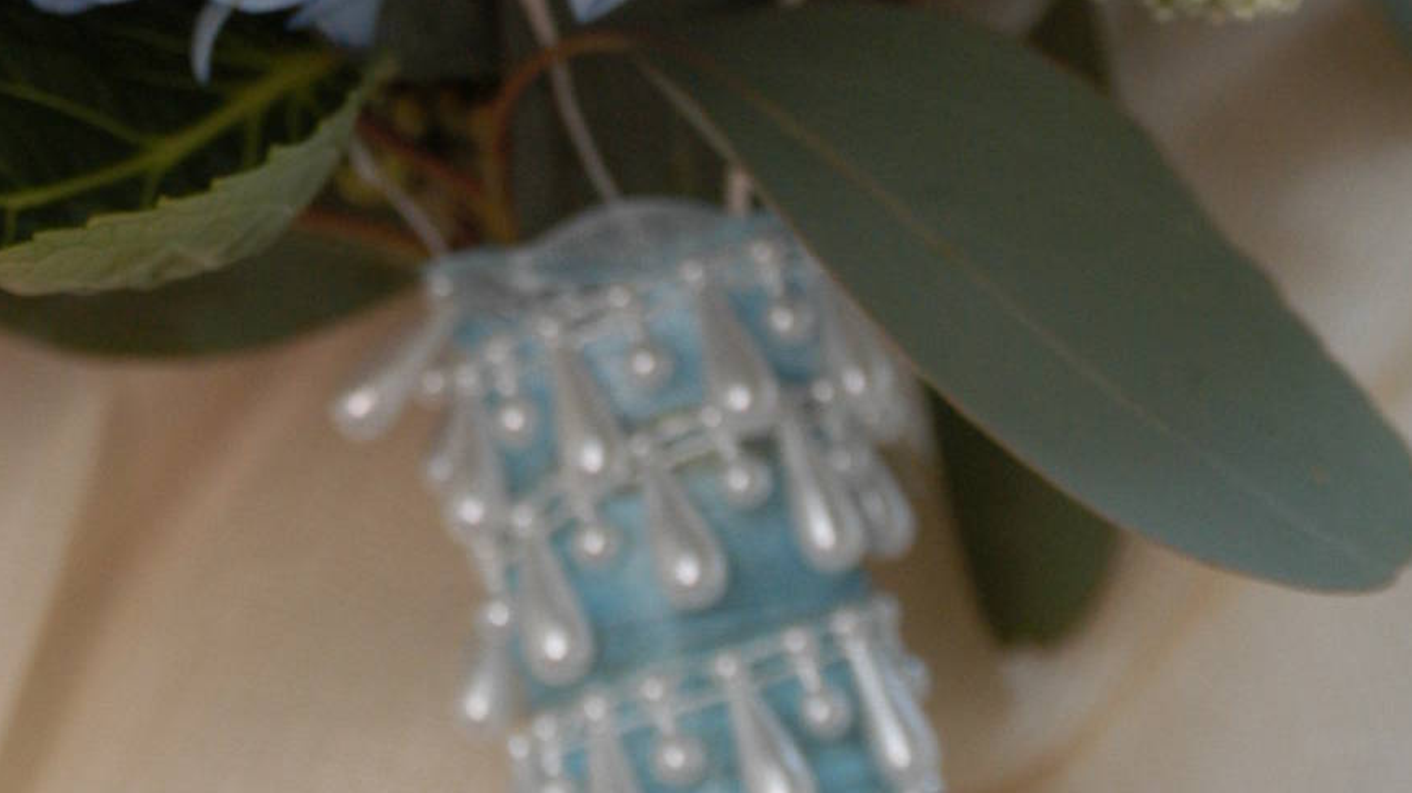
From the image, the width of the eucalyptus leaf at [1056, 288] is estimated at 1 in.
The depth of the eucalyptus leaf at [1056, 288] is 14 in.
